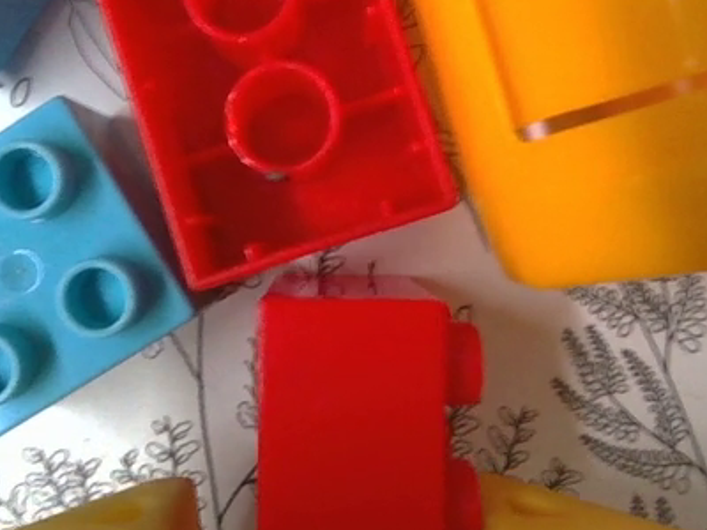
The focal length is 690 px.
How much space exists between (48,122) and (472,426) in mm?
71

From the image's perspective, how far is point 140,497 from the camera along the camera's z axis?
0.273 ft

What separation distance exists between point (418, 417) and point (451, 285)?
0.115ft

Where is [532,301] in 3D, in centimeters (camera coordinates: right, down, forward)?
(2.6, 0.5, 10.2)

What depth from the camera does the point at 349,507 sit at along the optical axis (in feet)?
0.23

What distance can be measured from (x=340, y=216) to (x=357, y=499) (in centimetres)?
3.5

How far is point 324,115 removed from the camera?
0.277ft

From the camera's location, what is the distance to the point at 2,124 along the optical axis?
3.88 inches

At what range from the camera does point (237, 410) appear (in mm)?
102

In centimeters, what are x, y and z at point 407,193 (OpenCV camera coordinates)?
(0.7, -0.9, 8.7)

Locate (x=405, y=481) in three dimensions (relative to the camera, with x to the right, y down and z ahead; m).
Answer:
(0.005, 0.022, 0.070)

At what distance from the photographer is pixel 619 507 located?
4.10 inches

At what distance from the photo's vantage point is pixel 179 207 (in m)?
0.08

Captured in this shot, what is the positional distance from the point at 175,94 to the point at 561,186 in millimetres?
44

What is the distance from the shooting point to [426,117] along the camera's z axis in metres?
0.08

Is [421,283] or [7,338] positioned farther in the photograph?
[421,283]

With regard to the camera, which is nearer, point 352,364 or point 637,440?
point 352,364

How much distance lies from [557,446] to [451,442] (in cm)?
1.6

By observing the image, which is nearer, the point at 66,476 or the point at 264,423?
the point at 264,423

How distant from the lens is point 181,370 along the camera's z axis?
0.10m

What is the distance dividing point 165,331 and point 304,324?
0.073 feet
